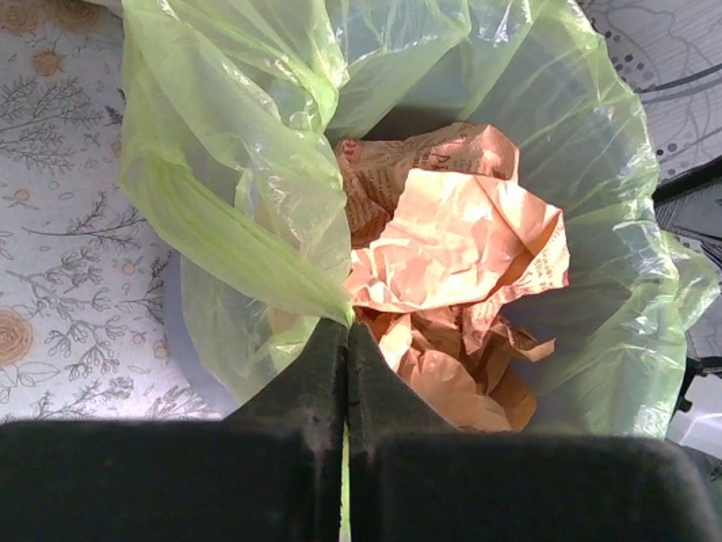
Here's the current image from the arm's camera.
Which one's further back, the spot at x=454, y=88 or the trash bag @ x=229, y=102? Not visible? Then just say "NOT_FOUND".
the spot at x=454, y=88
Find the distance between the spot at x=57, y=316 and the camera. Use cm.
38.3 cm
